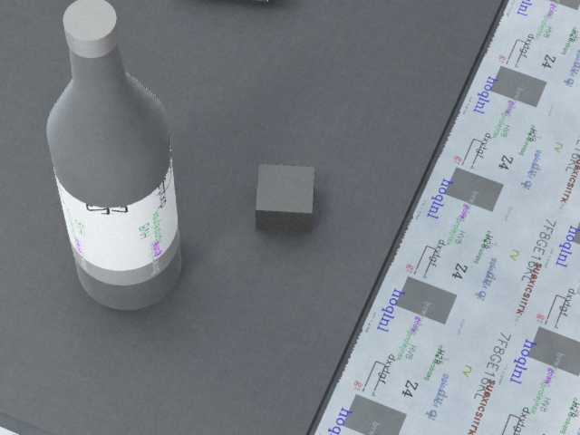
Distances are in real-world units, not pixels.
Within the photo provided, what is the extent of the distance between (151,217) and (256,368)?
14.9 centimetres

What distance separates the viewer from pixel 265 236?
118.8 centimetres

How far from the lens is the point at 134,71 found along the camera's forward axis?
49.46 inches

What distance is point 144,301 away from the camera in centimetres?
115.0

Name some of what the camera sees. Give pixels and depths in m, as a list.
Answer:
- block (285, 198): 1.168 m

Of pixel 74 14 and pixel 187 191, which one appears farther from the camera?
pixel 187 191

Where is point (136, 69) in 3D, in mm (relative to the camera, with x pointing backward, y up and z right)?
(-1257, 115, -120)

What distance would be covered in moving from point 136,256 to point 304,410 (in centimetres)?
16.1

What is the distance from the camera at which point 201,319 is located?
45.44 inches

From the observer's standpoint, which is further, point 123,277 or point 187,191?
point 187,191

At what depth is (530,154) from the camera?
2081mm

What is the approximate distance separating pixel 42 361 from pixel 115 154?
0.218 meters

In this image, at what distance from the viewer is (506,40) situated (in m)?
2.167

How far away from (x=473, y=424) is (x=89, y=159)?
39.96 inches

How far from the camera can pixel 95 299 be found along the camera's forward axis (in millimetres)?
1159

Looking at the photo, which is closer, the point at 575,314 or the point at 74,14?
the point at 74,14

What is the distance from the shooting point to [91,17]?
0.912 metres

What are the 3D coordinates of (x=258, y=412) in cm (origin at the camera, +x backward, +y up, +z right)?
(-112.0, -13.5, -2.2)
